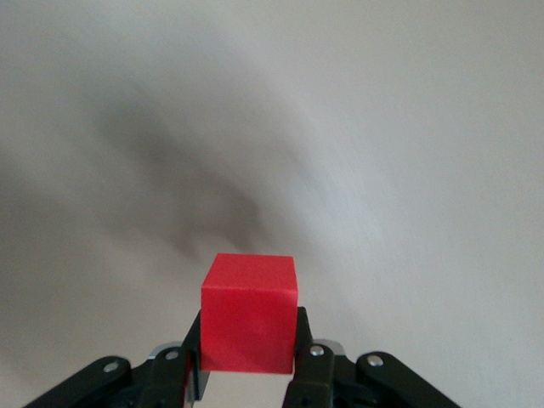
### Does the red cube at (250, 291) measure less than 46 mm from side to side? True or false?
true

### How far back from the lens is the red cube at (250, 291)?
Maybe 11.6 cm.

